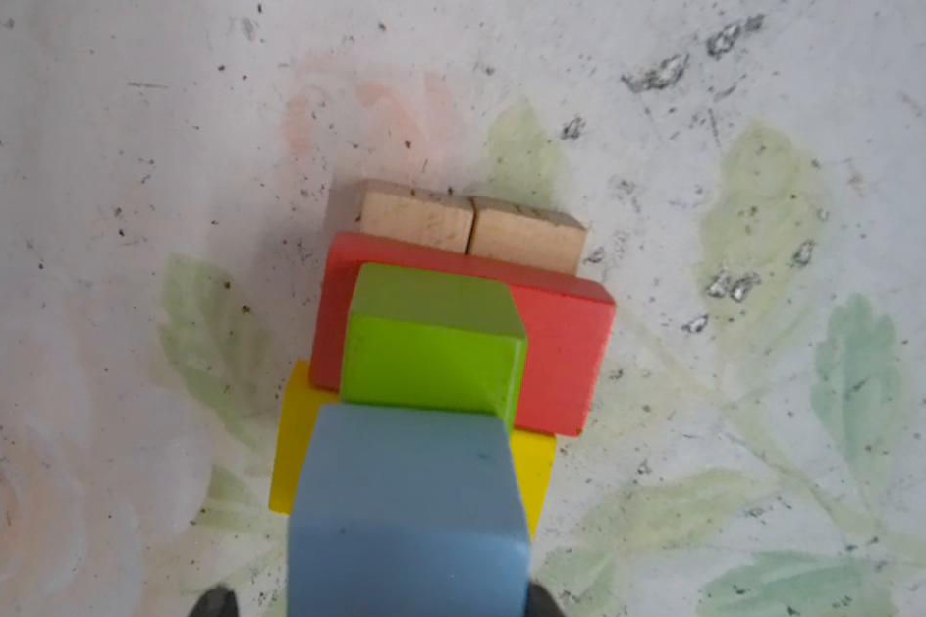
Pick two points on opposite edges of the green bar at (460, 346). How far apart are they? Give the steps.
Real size ≈ 3.0 cm
Endpoints: (346, 331), (527, 355)
Size in the image = √((527 - 346)² + (355 - 331)²) = 183 px
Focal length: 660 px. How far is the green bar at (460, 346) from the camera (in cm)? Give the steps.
Distance from the camera = focal length × real size / size in the image = 660 × 3.0 / 183 = 10.8 cm
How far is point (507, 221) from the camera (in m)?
0.147
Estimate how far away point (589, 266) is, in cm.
16.3
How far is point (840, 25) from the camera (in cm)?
14.6
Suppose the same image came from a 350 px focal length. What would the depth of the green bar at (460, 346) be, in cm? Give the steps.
Distance from the camera = focal length × real size / size in the image = 350 × 3.0 / 183 = 5.7 cm
